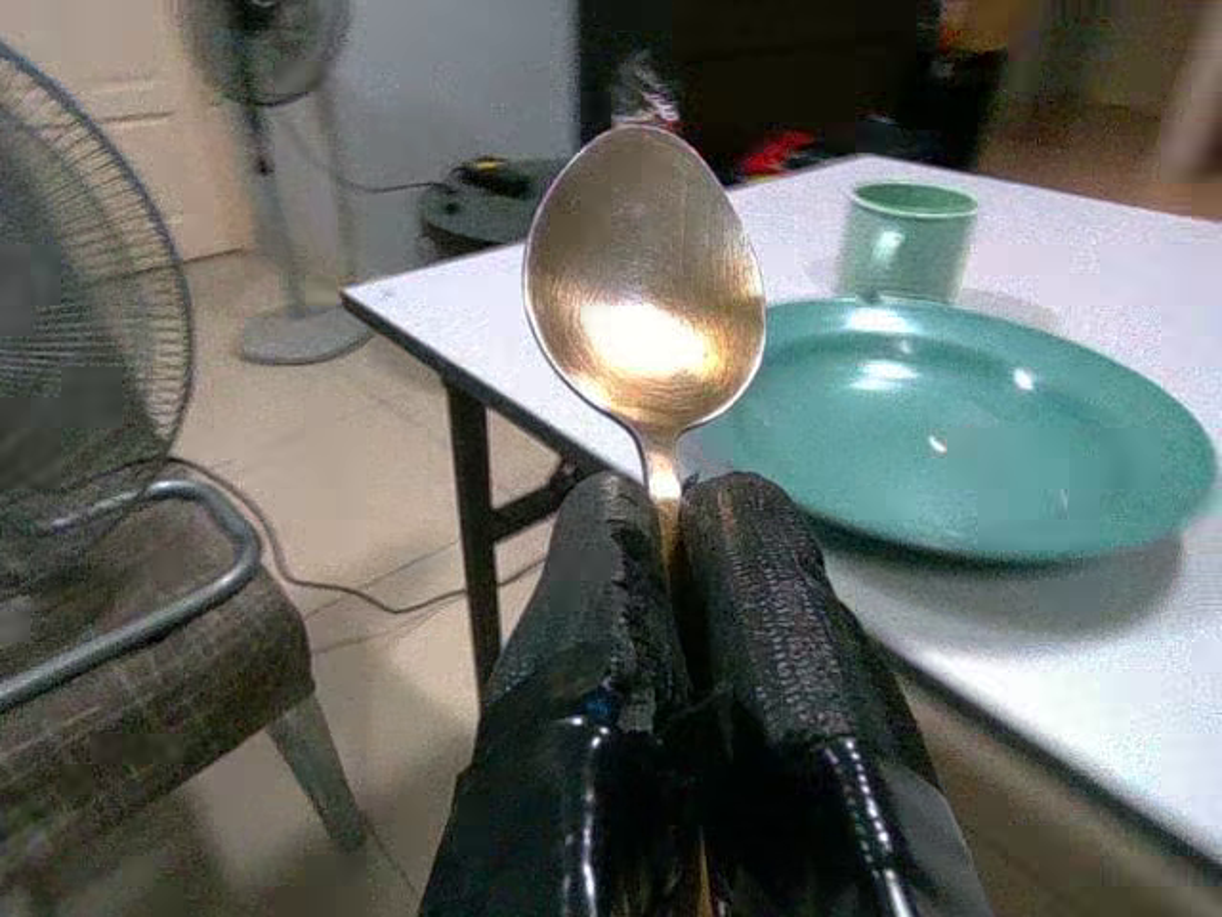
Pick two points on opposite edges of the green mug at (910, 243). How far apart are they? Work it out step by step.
Actual size ≈ 7.4 cm
Edges: (842, 234), (967, 252)
Apparent size = √((967 - 842)² + (252 - 234)²) = 126 px
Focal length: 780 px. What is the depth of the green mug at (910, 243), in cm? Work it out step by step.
Depth = focal length · actual size / apparent size = 780 · 7.4 / 126 = 45.8 cm
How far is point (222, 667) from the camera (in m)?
0.64
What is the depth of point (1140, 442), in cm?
33.9
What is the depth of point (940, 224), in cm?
44.5
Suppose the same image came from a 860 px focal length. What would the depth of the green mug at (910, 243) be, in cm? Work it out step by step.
Depth = focal length · actual size / apparent size = 860 · 7.4 / 126 = 50.5 cm
